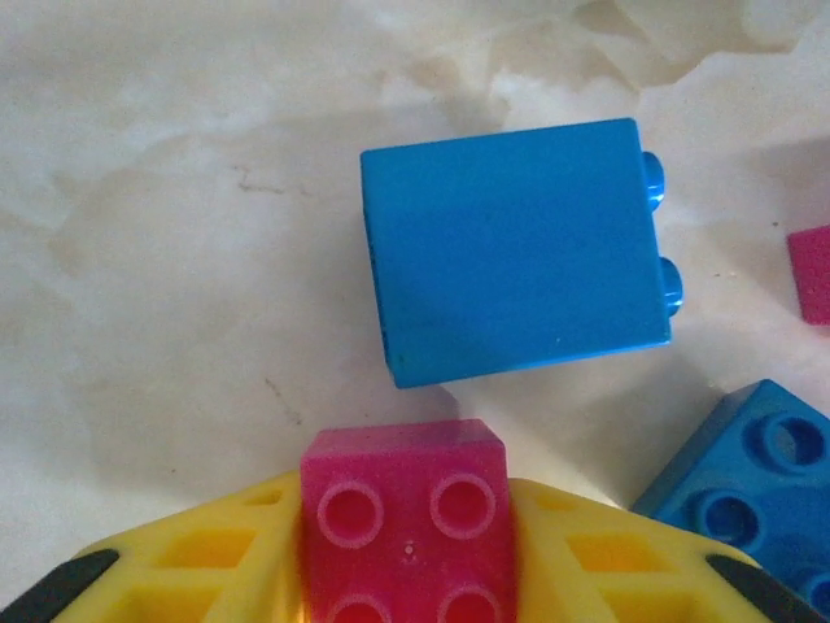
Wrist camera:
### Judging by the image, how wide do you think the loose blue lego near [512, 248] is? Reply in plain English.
Somewhere near 3.8 cm.

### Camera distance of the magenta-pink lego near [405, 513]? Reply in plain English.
Around 7.4 cm.

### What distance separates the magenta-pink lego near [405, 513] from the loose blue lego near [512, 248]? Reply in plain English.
I get 4.1 cm.

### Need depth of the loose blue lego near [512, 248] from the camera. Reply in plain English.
Looks like 6.7 cm.

